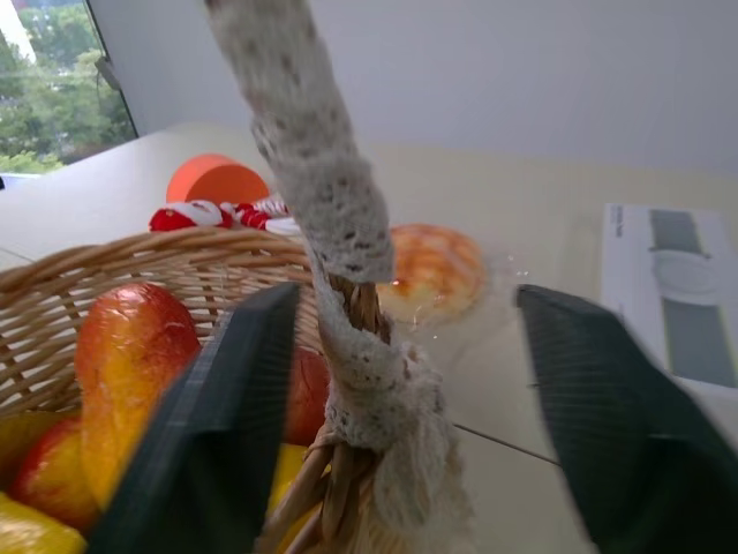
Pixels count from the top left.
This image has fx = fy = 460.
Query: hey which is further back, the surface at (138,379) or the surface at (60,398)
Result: The surface at (60,398).
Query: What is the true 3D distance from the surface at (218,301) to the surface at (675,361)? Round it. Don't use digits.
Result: Ten inches.
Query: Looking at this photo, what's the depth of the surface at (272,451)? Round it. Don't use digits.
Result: Three inches.
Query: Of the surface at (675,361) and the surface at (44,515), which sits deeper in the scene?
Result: The surface at (675,361).
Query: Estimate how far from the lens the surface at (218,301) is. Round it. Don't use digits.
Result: Nine inches.
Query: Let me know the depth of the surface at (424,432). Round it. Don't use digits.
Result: Four inches.
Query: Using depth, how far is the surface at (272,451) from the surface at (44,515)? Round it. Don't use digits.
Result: Five inches.
